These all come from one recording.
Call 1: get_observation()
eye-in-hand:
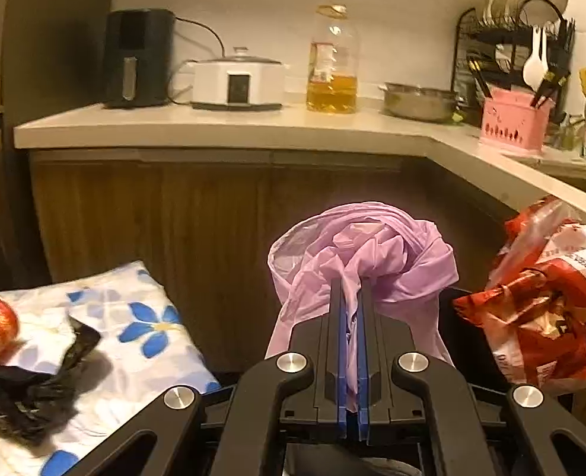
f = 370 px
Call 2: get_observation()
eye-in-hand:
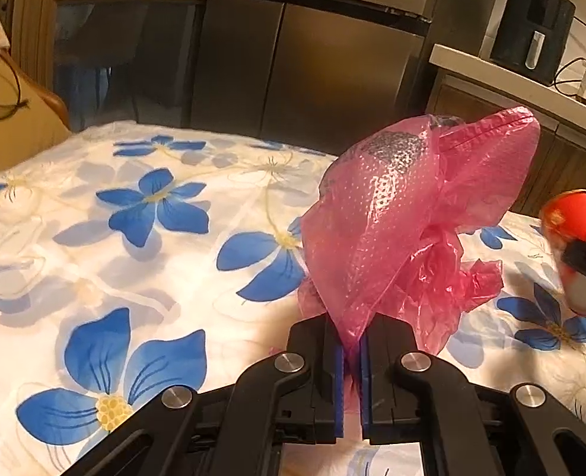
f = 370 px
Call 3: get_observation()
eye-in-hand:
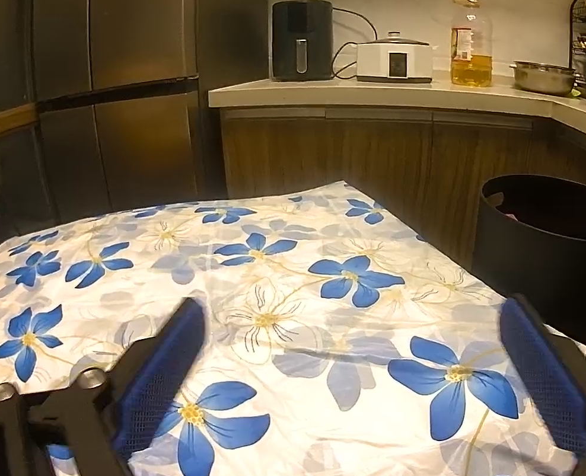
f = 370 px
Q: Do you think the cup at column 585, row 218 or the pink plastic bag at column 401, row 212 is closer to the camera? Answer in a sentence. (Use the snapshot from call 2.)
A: From the camera's viewpoint, the closer of the cup at column 585, row 218 and the pink plastic bag at column 401, row 212 is the pink plastic bag.
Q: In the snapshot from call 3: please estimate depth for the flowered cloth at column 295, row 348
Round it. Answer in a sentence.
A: Along the camera's viewing axis, the flowered cloth at column 295, row 348 is 30 cm out.
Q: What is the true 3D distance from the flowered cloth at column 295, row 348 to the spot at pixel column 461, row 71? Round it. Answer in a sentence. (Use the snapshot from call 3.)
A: As the crow flies, the flowered cloth at column 295, row 348 to the spot at pixel column 461, row 71 is 118 cm.
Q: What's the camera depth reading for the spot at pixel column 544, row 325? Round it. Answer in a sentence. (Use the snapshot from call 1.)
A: The camera sees the spot at pixel column 544, row 325 at a depth of 13 cm.
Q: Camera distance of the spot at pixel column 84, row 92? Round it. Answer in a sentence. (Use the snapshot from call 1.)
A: The scene depth at the spot at pixel column 84, row 92 is 99 cm.
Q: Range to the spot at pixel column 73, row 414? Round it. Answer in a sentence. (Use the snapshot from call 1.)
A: The distance from the camera to the spot at pixel column 73, row 414 is 25 cm.
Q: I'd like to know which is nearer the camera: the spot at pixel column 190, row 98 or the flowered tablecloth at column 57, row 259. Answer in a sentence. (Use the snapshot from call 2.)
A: Out of the spot at pixel column 190, row 98 and the flowered tablecloth at column 57, row 259, closest to the camera is the flowered tablecloth at column 57, row 259.
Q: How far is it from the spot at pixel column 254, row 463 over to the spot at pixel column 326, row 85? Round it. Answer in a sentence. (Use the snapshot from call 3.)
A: The distance separating the spot at pixel column 254, row 463 and the spot at pixel column 326, row 85 is roughly 94 cm.
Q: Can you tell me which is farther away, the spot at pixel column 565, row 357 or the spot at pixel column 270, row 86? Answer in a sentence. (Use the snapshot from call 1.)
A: Between the spot at pixel column 565, row 357 and the spot at pixel column 270, row 86, the greater distance from the camera belongs to the spot at pixel column 270, row 86.
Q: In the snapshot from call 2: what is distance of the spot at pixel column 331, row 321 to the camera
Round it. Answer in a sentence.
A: In camera coordinates, the spot at pixel column 331, row 321 has a depth of 10 cm.
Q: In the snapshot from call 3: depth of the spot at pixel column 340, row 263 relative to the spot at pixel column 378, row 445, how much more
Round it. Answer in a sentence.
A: The distance from the camera to the spot at pixel column 340, row 263 exceeds that to the spot at pixel column 378, row 445 by 20 cm.
